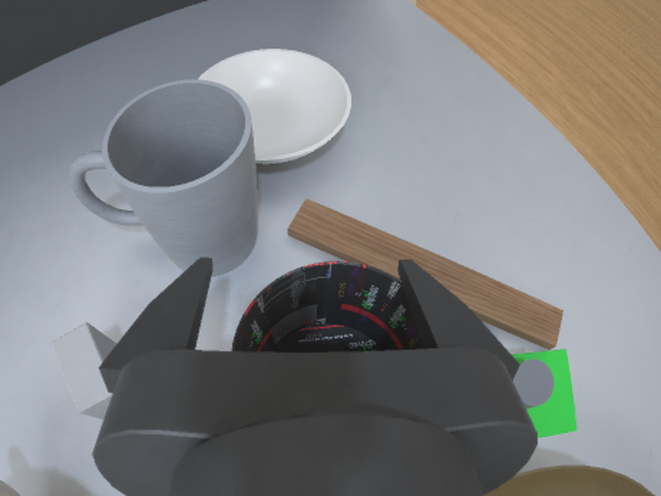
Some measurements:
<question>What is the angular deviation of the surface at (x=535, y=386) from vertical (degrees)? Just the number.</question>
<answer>90</answer>
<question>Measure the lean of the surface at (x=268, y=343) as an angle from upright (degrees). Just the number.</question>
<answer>4</answer>
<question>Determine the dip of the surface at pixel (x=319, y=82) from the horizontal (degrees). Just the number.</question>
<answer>51</answer>
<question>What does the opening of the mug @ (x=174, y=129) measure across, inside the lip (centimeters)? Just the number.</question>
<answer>7</answer>
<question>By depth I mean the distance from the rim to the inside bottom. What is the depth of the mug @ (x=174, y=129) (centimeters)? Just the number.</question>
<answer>10</answer>
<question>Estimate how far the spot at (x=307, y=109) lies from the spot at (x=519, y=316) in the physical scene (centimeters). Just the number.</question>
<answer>22</answer>
